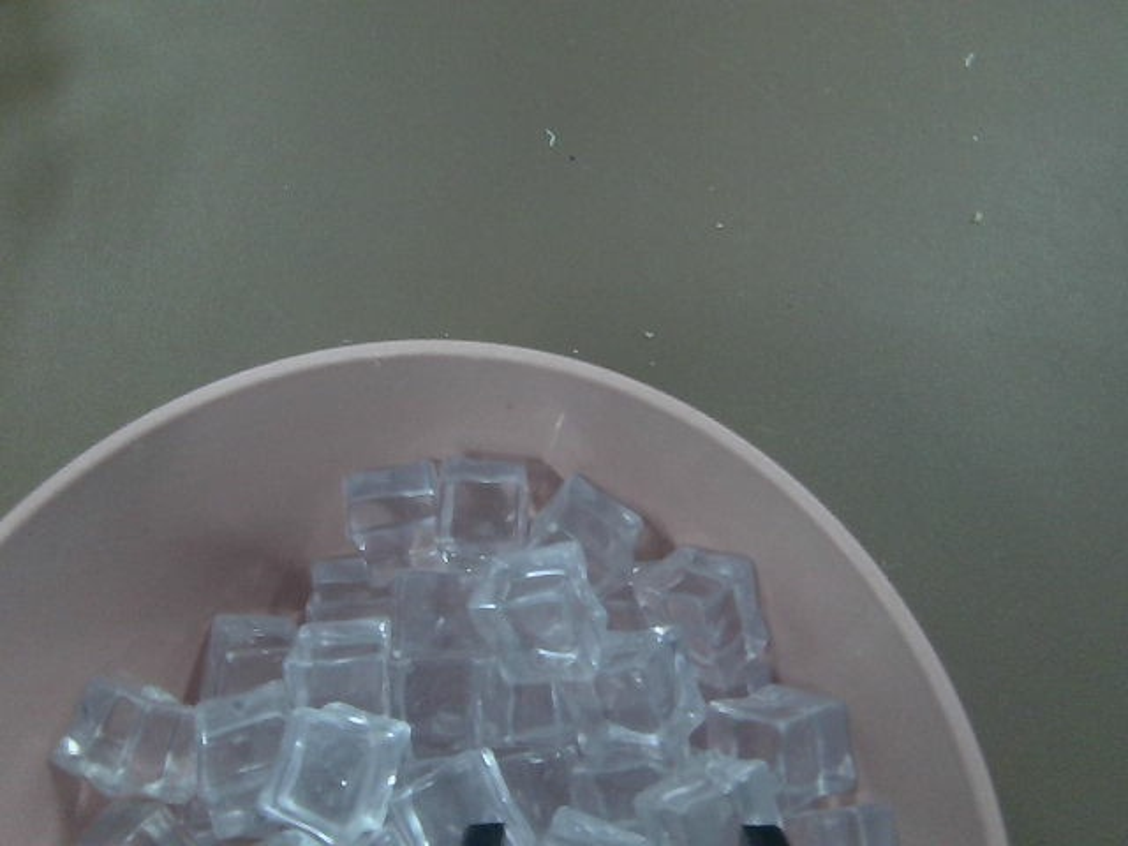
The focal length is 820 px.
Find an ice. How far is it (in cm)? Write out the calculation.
Location: (788, 727)
Edge pixels: (771, 685), (788, 809)
Span in pixels = √((788 - 771)² + (809 - 685)²) = 125 px
True span ≈ 2.4 cm
Depth = focal length × true span / span in pixels = 820 × 2.4 / 125 = 15.7 cm
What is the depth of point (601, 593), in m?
0.183
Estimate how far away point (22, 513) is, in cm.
15.0
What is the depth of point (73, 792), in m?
0.181
